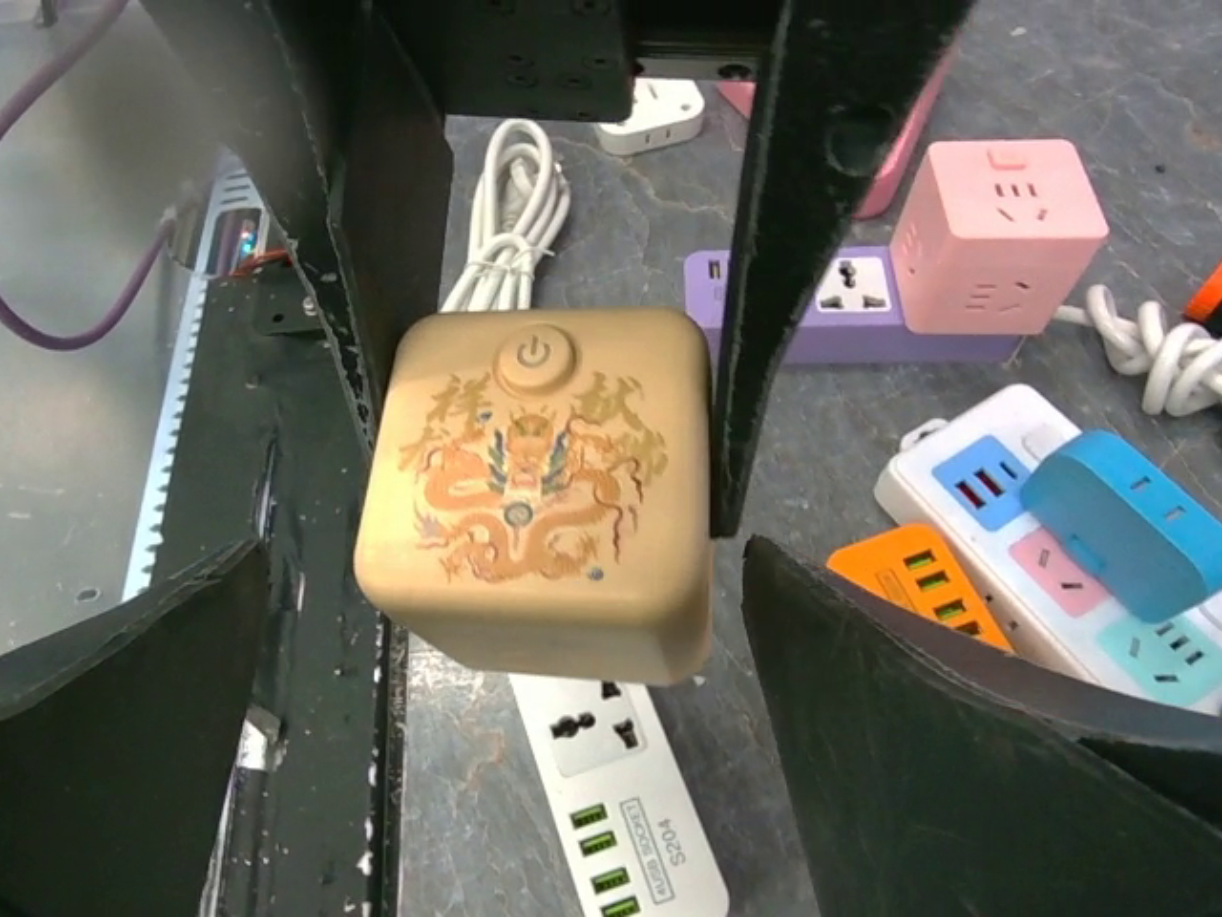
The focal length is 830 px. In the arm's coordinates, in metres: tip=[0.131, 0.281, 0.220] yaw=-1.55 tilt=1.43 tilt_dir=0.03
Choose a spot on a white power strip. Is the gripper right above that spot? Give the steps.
White power strip: at (617, 803)
Where the gripper would land: (505, 556)
Gap right in the picture ≈ 0.022 m
Gap up in the picture ≈ -0.016 m
Picture right, in the arm's axes = (cos(yaw), sin(yaw)) = (cos(-1.55), sin(-1.55)) = (0.021, -1.000)
Picture up, in the arm's axes = (-sin(yaw), cos(yaw)) = (1.000, 0.021)
Move = gap right × picture right + gap up × picture up = 0.022 × (0.021, -1.000) + (-0.016) × (1.000, 0.021) = (-0.016, -0.022) m
New position = tip + move = (0.131, 0.281) + (-0.016, -0.022) = (0.115, 0.259) m
Length of the move = √((-0.016)² + (-0.022)²) = 0.027 m
Lined up (within 0.02 m)? 0.027 ≥ 0.02, so no
